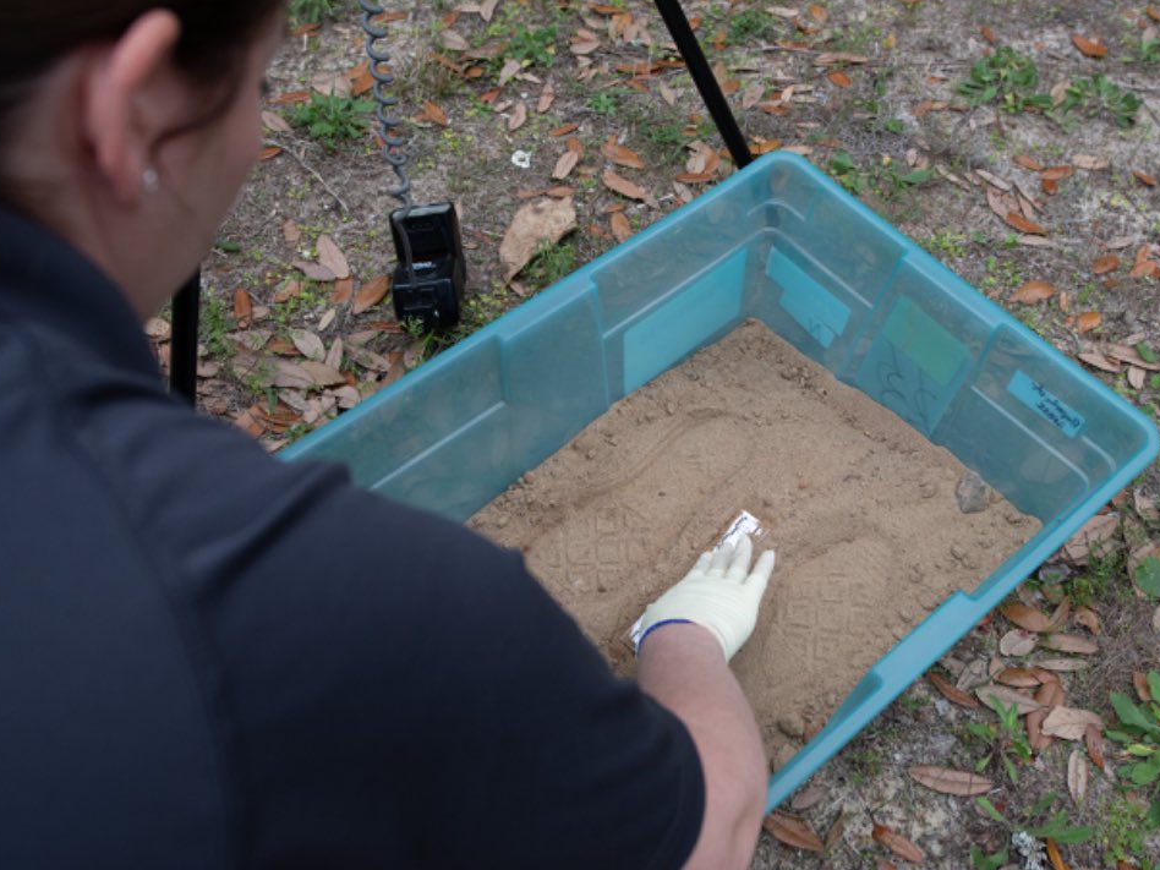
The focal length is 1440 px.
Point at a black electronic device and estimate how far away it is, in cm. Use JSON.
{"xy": [428, 266], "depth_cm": 152.5}
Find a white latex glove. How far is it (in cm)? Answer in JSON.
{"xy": [715, 596], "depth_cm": 128.4}
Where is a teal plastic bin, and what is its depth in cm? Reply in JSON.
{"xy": [826, 318], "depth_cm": 148.5}
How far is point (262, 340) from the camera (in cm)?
160.4
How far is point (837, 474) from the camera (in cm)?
144.4
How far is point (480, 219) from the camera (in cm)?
168.9
